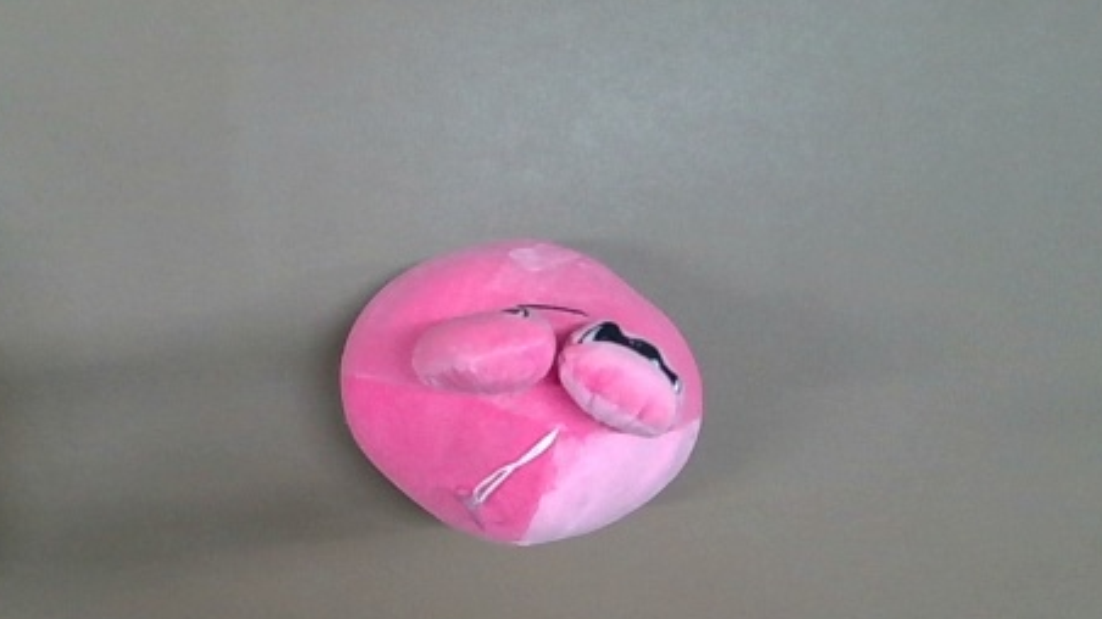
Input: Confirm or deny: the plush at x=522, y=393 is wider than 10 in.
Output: No
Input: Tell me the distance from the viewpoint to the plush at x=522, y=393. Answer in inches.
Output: 16.5
